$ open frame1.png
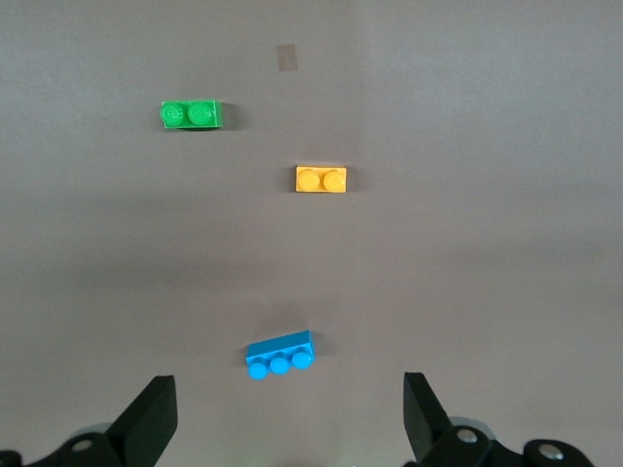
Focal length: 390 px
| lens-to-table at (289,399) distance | 61.7 centimeters. |
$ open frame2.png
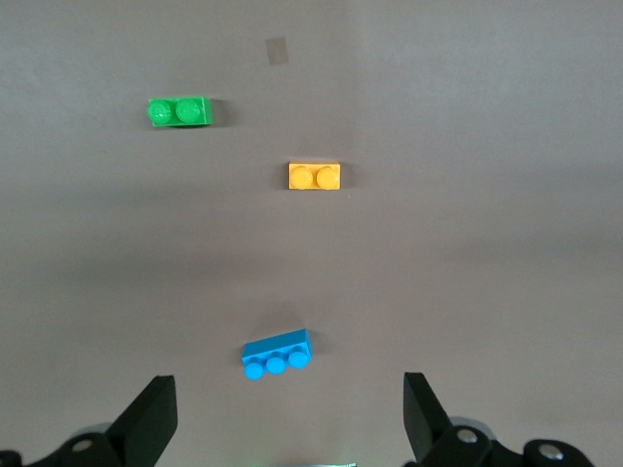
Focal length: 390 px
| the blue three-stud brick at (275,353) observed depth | 54.0 centimeters. |
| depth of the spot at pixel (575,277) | 56.0 centimeters. |
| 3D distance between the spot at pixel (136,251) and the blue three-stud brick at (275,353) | 23.9 centimeters. |
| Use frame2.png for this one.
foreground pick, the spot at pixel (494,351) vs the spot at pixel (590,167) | The spot at pixel (590,167). |
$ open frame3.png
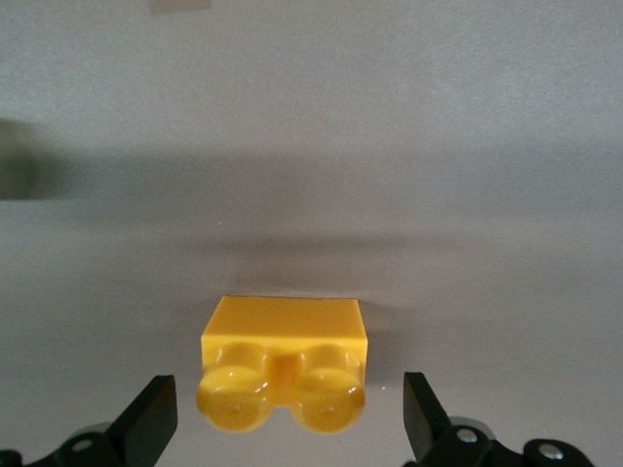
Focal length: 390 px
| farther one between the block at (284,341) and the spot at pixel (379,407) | The spot at pixel (379,407). |
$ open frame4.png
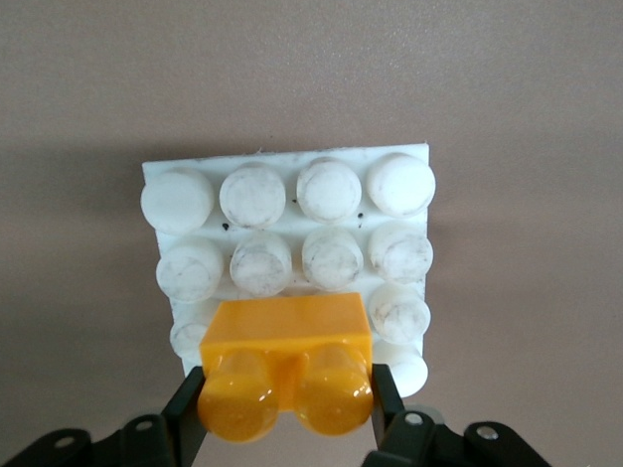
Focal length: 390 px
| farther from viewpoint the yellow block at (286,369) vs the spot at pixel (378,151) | The spot at pixel (378,151). |
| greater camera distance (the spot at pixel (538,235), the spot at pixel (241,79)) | The spot at pixel (538,235). |
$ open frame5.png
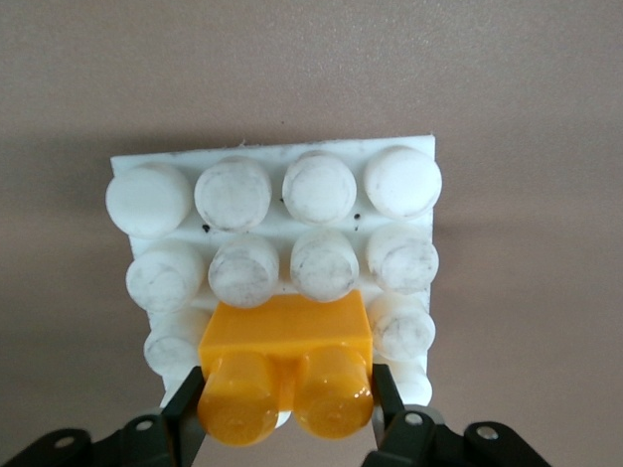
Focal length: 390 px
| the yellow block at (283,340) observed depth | 13.9 centimeters. |
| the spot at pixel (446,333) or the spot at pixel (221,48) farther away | The spot at pixel (446,333). |
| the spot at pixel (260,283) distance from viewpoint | 14.3 centimeters. |
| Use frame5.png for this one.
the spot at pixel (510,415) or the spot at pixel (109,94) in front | The spot at pixel (109,94). |
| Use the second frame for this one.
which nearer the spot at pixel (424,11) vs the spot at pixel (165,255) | The spot at pixel (424,11). |
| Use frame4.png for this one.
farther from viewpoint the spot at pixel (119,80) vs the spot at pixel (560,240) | The spot at pixel (560,240). |
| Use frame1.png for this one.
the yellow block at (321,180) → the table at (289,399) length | 35.9 centimeters. |
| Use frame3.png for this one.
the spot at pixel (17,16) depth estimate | 14.5 centimeters. |
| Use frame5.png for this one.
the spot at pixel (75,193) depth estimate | 15.8 centimeters. |
